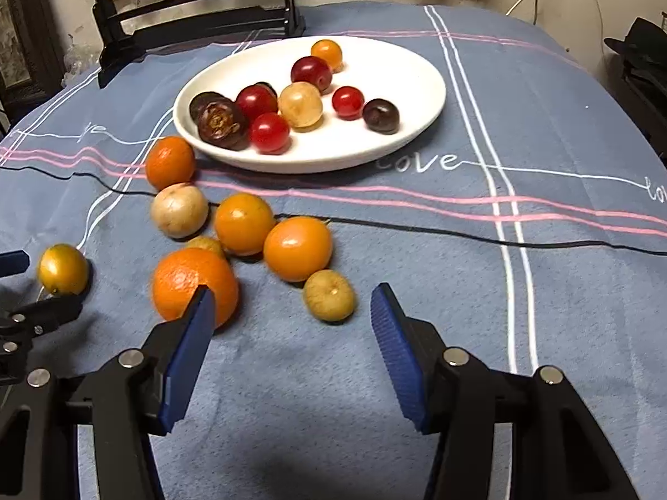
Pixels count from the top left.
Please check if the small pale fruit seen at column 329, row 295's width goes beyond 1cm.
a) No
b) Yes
b
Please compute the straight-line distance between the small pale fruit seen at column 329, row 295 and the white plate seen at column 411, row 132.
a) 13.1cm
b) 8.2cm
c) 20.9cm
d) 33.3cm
a
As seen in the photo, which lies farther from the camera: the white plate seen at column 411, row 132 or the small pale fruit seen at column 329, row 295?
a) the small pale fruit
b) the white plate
b
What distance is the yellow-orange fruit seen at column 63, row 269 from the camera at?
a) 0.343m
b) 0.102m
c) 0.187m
c
